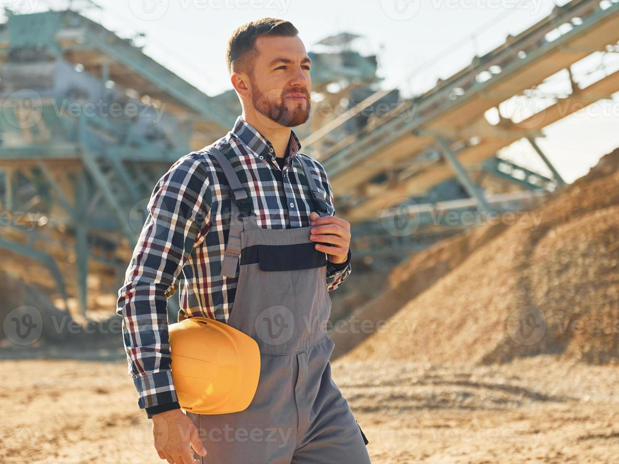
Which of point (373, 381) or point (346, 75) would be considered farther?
point (346, 75)

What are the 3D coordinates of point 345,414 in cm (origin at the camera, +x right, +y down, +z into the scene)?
(14, 71, 250)

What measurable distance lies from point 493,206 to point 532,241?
5372 millimetres

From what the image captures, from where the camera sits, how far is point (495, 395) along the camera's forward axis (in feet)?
22.1

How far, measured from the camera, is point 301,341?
7.91 ft

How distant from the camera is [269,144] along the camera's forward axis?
2.55 meters

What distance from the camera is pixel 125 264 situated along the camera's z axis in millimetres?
18592

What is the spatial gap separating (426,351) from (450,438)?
14.1 feet

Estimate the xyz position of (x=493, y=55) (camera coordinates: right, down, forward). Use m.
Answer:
(3.88, -3.73, 13.60)

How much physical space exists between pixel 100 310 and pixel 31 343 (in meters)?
6.41

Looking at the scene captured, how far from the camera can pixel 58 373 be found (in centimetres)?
1007

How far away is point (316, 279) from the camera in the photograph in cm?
252

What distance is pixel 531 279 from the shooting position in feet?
31.3

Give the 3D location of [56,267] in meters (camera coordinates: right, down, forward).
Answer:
(-6.83, 0.96, 17.38)

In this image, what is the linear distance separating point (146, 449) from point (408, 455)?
2149mm

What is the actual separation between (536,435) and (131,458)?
320 centimetres

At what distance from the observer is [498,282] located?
395 inches

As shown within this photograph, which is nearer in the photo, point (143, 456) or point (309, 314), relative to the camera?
point (309, 314)

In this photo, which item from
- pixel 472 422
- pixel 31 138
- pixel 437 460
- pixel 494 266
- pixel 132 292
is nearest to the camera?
pixel 132 292

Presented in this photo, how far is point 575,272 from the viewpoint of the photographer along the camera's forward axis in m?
9.10

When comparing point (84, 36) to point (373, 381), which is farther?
point (84, 36)

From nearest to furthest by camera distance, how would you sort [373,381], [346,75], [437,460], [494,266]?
[437,460] < [373,381] < [494,266] < [346,75]

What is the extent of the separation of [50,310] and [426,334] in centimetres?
967
